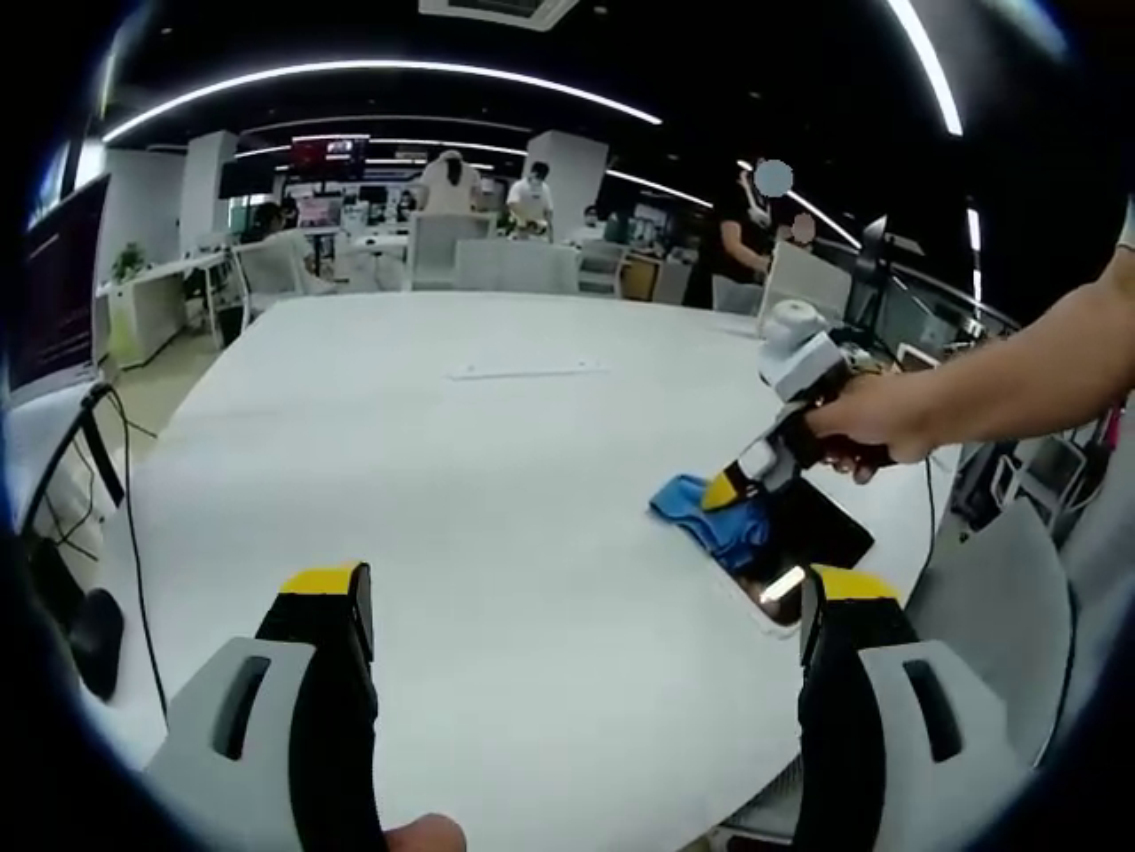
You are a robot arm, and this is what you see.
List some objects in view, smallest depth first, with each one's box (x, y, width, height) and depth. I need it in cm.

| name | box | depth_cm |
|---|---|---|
| blue cloth | [651, 476, 117, 97] | 29.7 |
| gray office chair | [757, 241, 94, 87] | 115.7 |
| gray office chair | [454, 240, 126, 55] | 122.1 |
| gray office chair | [713, 275, 51, 41] | 165.2 |
| gray office chair | [406, 213, 87, 78] | 165.4 |
| black computer monitor | [289, 138, 78, 43] | 167.6 |
| gray office chair | [578, 241, 52, 57] | 332.4 |
| black computer monitor | [358, 186, 30, 20] | 418.9 |

